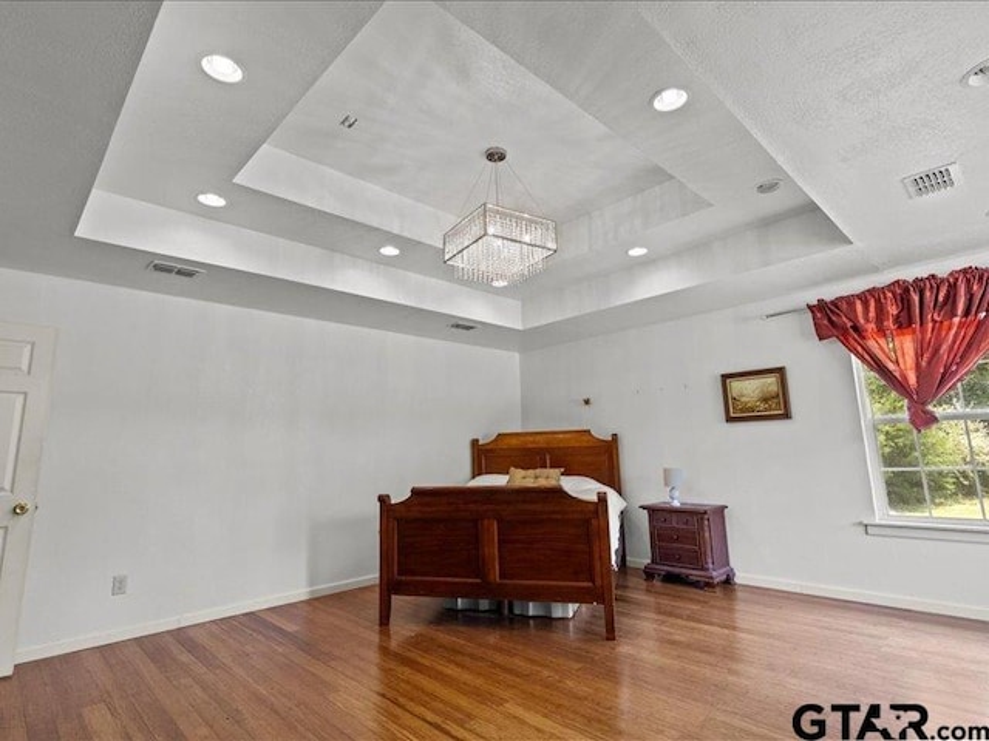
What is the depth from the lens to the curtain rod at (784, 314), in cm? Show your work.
Opposite edges: (764, 317), (806, 308)
Physical span parallel to the image plane ~ 37.2 cm
Span in pixels = sqrt((806 - 764)**2 + (317 - 308)**2) = 43 px
Focal length ~ 510 px
Distance from the camera = focal length * physical span / span in pixels = 510 * 37.2 / 43 = 441.2 cm
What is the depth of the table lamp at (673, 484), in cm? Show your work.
Opposite edges: (672, 467), (672, 505)
Physical span parallel to the image plane ~ 35.0 cm
Span in pixels = 505 - 467 = 38 px
Distance from the camera = focal length * physical span / span in pixels = 510 * 35.0 / 38 = 469.7 cm
